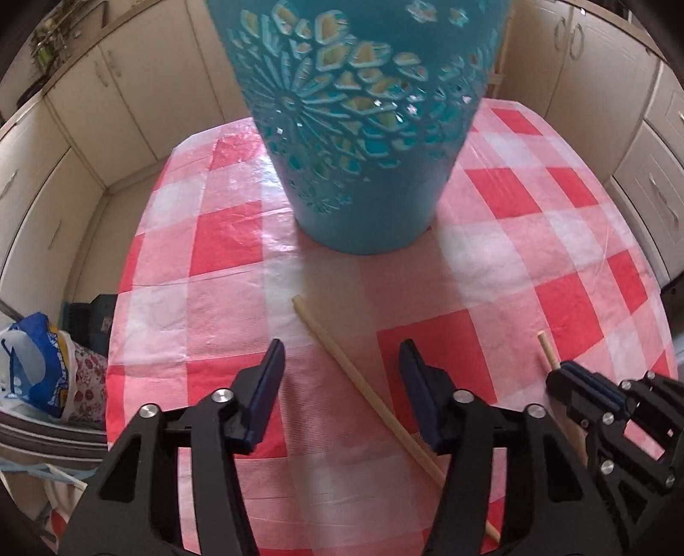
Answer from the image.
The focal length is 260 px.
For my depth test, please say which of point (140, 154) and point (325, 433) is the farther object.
Point (140, 154).

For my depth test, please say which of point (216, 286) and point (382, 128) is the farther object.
Point (216, 286).

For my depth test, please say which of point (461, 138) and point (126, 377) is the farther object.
Point (126, 377).

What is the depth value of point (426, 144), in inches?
3.4 in.

